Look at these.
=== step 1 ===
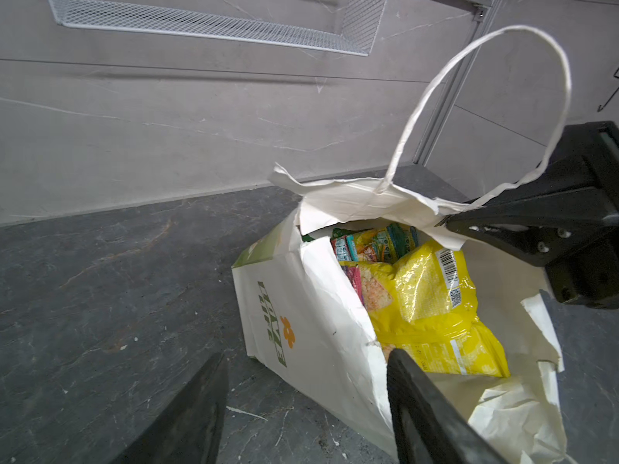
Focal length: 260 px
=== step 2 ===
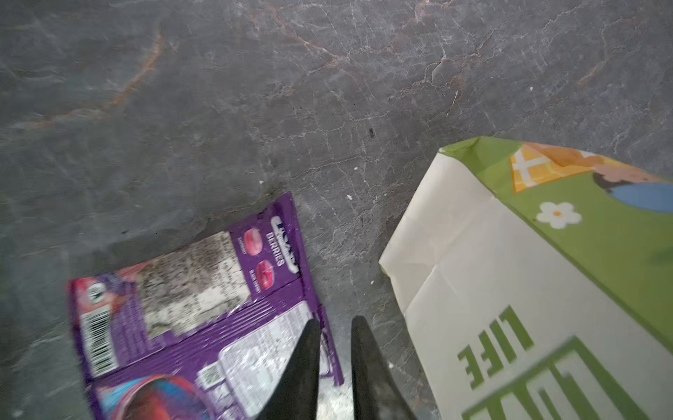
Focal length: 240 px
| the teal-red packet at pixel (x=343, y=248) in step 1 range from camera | 290 mm |
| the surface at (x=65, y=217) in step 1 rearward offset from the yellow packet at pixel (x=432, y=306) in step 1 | 221 mm |
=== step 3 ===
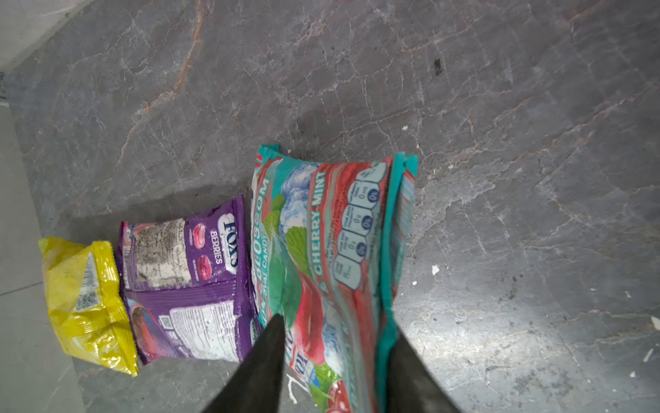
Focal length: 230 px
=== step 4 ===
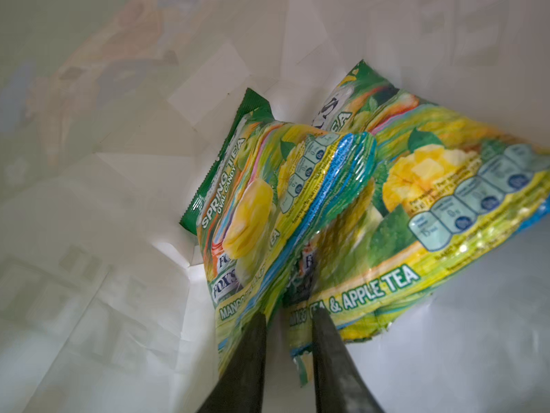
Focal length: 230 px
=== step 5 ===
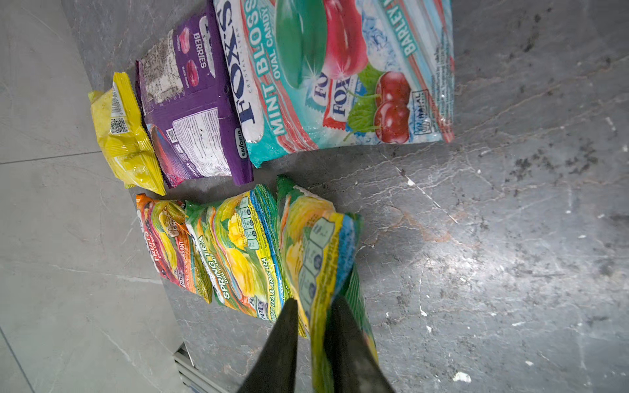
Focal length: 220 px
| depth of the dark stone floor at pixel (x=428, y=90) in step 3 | 146 mm |
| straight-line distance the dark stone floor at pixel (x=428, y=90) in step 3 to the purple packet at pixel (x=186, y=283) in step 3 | 220 mm |
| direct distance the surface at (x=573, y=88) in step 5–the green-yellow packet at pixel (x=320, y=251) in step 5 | 132 mm |
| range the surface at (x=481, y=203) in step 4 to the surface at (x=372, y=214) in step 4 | 36 mm |
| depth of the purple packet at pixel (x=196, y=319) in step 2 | 151 mm |
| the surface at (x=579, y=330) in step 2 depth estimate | 80 mm |
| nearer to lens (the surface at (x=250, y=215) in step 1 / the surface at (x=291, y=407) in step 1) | the surface at (x=291, y=407) in step 1 |
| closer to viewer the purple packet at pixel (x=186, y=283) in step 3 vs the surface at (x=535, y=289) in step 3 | the surface at (x=535, y=289) in step 3 |
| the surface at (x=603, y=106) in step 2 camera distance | 316 mm |
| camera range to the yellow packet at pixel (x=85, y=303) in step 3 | 210 mm |
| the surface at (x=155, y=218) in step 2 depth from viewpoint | 182 mm |
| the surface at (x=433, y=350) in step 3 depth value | 160 mm |
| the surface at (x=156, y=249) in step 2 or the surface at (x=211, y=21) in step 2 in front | the surface at (x=156, y=249) in step 2 |
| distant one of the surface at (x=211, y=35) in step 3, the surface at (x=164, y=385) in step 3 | the surface at (x=164, y=385) in step 3 |
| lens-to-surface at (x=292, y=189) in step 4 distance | 109 mm |
